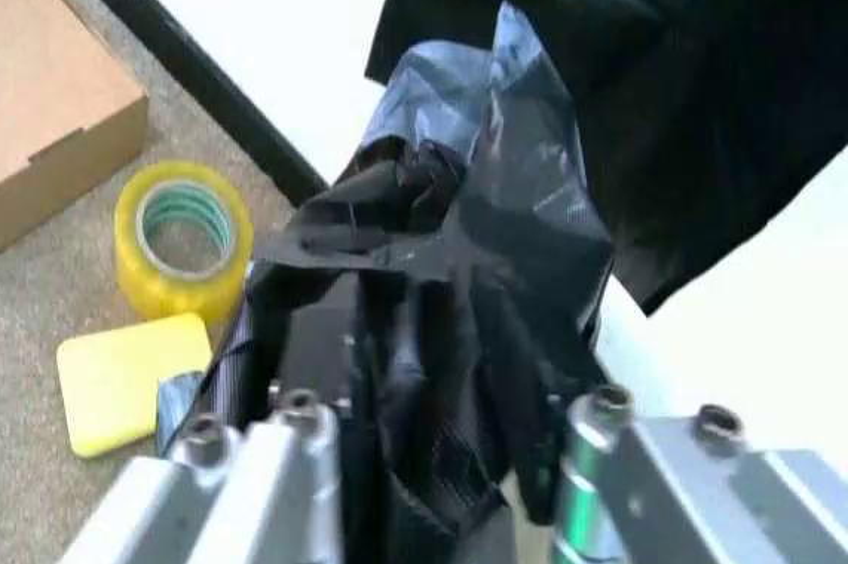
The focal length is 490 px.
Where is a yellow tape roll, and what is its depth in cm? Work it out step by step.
Location: (170, 190)
Edge pixels: (115, 242), (251, 242)
Apparent size = 251 - 115 = 136 px
True size: about 11.8 cm
Distance from the camera = focal length * true size / apparent size = 490 * 11.8 / 136 = 42.5 cm
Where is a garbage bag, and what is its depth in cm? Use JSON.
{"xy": [697, 49], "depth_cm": 28.7}
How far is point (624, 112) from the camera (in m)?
0.323
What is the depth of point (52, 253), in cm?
43.0
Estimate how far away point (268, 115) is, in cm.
52.8
